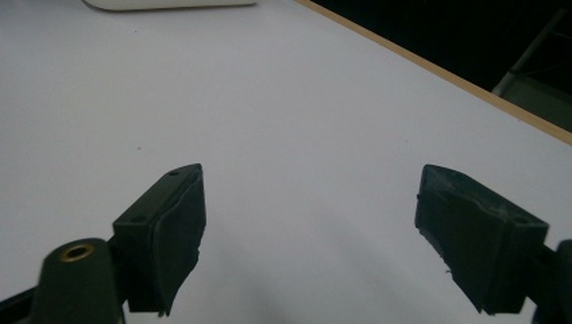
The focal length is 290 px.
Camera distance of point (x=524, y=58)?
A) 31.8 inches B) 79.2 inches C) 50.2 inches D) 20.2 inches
C)
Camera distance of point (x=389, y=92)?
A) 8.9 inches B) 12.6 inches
B)
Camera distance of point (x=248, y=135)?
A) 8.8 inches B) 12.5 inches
A)
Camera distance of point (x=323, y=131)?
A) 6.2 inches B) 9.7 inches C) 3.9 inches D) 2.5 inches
B)
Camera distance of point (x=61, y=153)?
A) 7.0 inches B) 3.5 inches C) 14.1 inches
A)
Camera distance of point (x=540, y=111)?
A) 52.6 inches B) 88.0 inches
A)
